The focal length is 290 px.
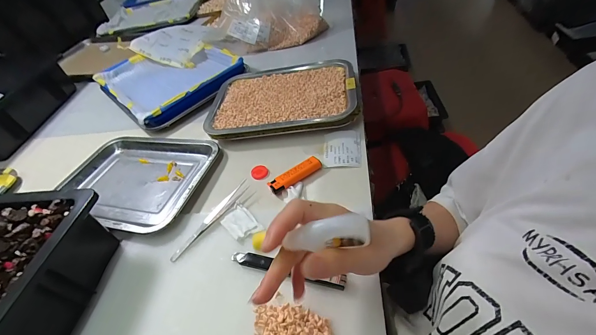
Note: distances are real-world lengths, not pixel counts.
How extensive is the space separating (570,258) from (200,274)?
33.0cm

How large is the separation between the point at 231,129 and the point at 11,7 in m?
0.842

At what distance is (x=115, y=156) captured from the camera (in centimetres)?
52.2

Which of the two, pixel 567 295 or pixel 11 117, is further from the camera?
pixel 11 117

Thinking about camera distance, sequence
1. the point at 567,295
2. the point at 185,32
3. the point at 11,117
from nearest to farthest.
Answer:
the point at 567,295 → the point at 11,117 → the point at 185,32

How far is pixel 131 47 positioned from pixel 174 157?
1.489 ft

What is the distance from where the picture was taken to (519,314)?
176mm

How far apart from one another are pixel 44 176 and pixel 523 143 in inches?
29.10

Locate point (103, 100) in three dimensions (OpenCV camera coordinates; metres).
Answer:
(-0.458, -0.158, 0.680)

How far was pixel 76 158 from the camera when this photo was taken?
0.570m

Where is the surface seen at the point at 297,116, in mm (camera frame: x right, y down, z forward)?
(0, -82, 465)

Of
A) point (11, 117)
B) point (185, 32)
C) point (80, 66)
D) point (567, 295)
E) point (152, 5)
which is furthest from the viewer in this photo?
point (152, 5)

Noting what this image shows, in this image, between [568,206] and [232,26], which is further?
[232,26]

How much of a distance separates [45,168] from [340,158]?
0.570 m

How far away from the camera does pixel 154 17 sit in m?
1.058

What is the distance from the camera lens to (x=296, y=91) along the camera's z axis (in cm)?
51.3

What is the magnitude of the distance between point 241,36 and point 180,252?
0.536 metres

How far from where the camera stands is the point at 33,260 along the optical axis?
306 millimetres

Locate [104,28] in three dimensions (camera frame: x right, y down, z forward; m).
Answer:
(-0.674, -0.485, 1.002)

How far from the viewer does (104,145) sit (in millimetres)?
534

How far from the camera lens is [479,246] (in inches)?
8.75

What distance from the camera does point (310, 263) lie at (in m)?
0.204
